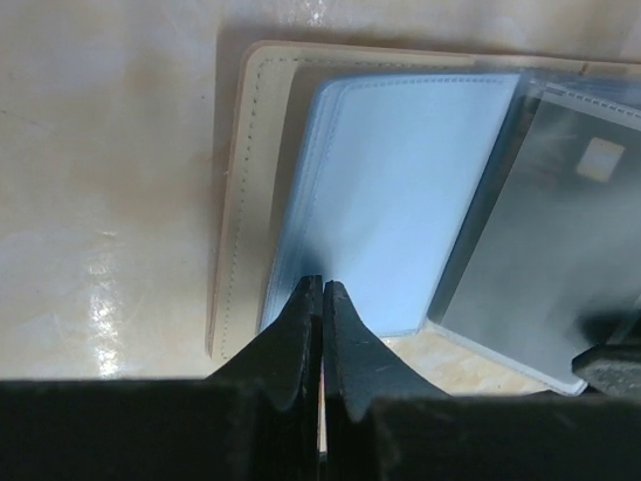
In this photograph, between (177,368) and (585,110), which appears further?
(177,368)

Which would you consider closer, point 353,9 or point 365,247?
point 353,9

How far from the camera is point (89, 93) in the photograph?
0.334ft

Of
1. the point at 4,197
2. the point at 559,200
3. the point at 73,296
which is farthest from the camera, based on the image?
the point at 559,200

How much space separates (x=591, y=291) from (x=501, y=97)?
0.220 feet

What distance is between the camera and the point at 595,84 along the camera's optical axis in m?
0.155

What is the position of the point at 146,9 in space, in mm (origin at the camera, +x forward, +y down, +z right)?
(96, -45, -34)

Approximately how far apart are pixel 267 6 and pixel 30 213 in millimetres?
69

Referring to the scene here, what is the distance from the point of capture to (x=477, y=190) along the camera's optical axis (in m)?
0.159

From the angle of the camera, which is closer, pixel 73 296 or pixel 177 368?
pixel 73 296

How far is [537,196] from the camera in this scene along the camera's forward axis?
153 mm

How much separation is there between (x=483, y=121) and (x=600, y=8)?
0.045m

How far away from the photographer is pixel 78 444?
0.031 m

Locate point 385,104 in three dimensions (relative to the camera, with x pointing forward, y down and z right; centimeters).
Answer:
(12.6, -3.4, 1.6)

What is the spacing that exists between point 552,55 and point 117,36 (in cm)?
11.6

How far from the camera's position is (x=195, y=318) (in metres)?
0.151

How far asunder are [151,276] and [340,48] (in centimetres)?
7.6

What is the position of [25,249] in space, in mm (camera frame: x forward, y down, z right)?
(117, 2, -69)

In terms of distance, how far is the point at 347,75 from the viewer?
0.396 ft

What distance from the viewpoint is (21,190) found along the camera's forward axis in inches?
4.26

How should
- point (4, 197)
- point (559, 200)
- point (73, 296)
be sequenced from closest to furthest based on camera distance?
point (4, 197), point (73, 296), point (559, 200)

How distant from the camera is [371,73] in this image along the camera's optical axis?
122 mm
